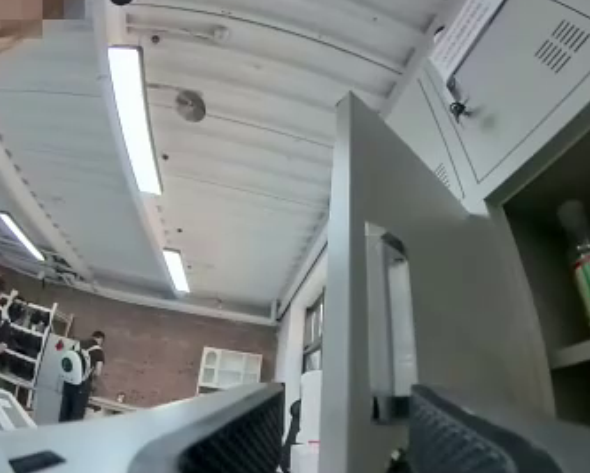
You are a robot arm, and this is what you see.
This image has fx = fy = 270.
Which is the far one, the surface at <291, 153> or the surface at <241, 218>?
The surface at <241, 218> is more distant.
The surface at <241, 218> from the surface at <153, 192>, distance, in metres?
Best guess: 1.02 meters.
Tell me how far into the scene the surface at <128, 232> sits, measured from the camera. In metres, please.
The surface at <128, 232> sits about 3.35 meters away.
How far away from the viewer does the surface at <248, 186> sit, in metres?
Around 2.52 meters.
